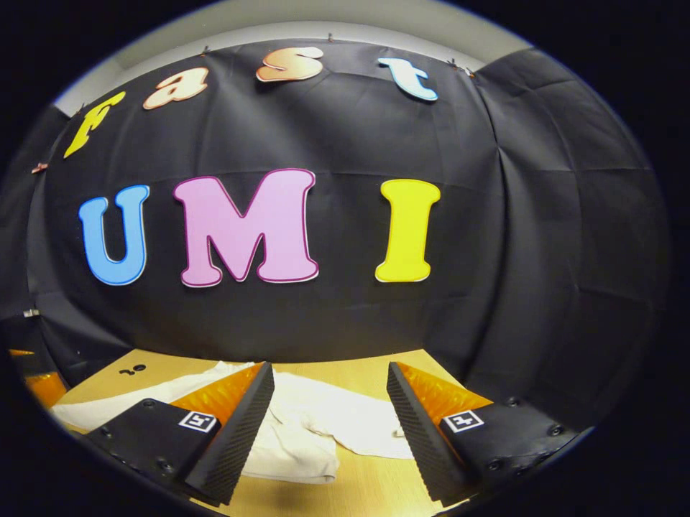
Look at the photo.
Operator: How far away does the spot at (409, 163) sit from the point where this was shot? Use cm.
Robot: 56.6 cm
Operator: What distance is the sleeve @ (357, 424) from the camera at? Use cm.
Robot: 36.3 cm
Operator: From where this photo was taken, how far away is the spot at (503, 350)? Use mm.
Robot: 545 mm
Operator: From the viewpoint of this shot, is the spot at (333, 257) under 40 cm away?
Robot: no
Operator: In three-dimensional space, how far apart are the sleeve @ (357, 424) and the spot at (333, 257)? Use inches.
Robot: 17.7 in
